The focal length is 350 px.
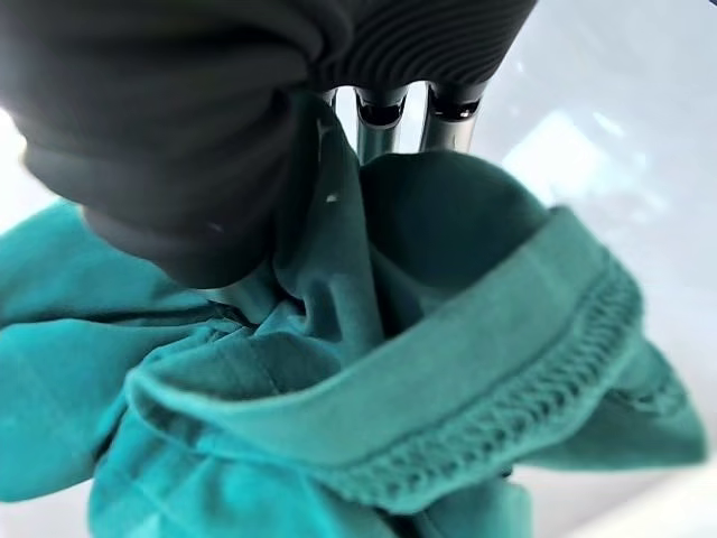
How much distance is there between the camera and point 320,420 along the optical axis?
0.252 feet

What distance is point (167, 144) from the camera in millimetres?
60

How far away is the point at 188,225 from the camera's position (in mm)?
79

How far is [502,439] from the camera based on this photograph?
73 millimetres

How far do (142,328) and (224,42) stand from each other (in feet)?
0.28

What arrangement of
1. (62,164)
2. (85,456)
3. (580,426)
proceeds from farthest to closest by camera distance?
1. (85,456)
2. (580,426)
3. (62,164)

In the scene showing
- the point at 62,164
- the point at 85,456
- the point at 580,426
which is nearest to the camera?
the point at 62,164

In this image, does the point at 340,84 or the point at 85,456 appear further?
the point at 85,456

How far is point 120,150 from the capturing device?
6.1cm

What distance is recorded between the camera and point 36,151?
0.06 metres

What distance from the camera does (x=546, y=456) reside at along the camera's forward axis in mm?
82

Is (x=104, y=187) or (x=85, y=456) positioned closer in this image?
(x=104, y=187)

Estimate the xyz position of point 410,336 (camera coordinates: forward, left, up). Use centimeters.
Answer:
(7.5, -1.5, -1.1)

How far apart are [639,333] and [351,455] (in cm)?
6.9

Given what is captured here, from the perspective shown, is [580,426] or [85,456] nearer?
[580,426]

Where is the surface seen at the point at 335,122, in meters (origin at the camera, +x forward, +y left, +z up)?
(0.096, 0.001, 0.044)

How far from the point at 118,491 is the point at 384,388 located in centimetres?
8.1

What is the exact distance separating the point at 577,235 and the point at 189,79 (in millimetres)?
84

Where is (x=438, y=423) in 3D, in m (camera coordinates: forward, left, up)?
(0.076, -0.021, -0.029)

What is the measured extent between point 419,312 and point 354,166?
40 mm

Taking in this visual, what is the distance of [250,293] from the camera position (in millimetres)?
93

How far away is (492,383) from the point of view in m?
0.07
